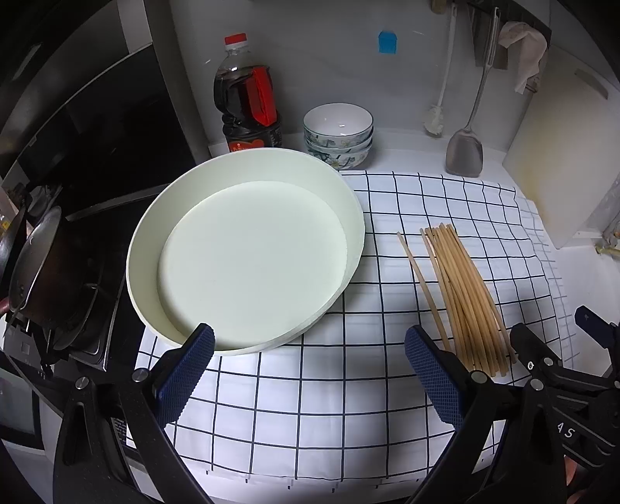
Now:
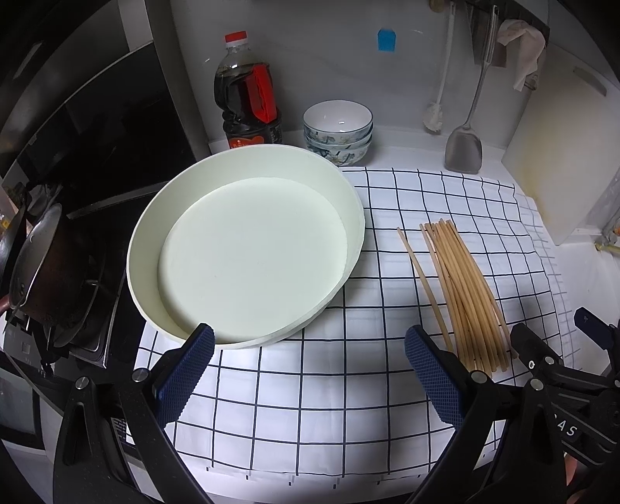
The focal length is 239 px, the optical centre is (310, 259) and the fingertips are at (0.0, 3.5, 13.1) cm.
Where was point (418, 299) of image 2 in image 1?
[417, 304]
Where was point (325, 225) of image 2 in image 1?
[324, 229]
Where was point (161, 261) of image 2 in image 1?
[161, 264]
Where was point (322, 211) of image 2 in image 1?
[321, 215]
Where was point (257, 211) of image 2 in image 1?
[257, 215]
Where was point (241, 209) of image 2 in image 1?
[241, 213]
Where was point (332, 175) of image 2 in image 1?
[332, 179]
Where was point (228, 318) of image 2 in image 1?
[227, 321]
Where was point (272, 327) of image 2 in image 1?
[273, 334]
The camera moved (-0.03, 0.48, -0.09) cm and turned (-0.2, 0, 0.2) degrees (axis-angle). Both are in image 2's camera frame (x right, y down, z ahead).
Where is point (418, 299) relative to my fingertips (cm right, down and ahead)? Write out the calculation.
Match in image 1: (417, 304)
Lens distortion: small
Corrected for the turn = (417, 304) rotated by (0.2, 0, -0.2) degrees = (417, 303)
Parallax in y = 303 - 299 = 4 px, too small to triangulate
Depth by eye ≈ 27.3 cm
Right of the camera ≈ 13.5 cm
Down from the camera ≈ 5.0 cm
From the fingertips = (right, down, depth) - fingertips = (13.5, 5.0, 27.3) - (0.0, 3.5, 13.1) = (13.5, 1.5, 14.2) cm
Between the fingers? no
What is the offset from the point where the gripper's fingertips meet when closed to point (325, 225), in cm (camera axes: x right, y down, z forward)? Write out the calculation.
Match in image 1: (324, 229)
Lens distortion: small
Corrected for the turn = (324, 229) rotated by (0.2, 0, -0.2) degrees = (324, 228)
Parallax in y = 228 - 225 = 3 px, too small to triangulate
Depth by eye ≈ 30.7 cm
Right of the camera = (x - centre x) × depth / focal length = (325 - 310) × 30.7 / 239 = 1.9 cm
Down from the camera = (y - centre y) × depth / focal length = (225 - 259) × 30.7 / 239 = -4.4 cm
From the fingertips = (right, down, depth) - fingertips = (1.9, -4.4, 30.7) - (0.0, 3.5, 13.1) = (1.9, -7.9, 17.6) cm
Between the fingers? no
